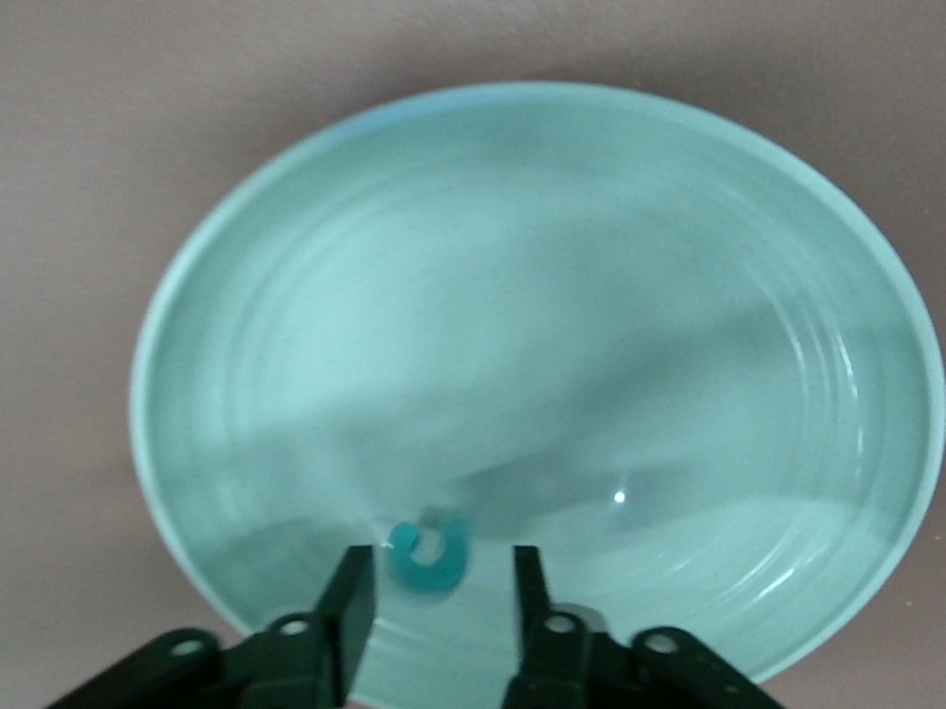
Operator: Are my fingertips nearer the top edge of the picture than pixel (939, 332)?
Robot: No.
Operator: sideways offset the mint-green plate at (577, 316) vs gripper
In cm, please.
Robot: Right by 3.5 centimeters.
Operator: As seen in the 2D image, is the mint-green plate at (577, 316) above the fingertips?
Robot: Yes.
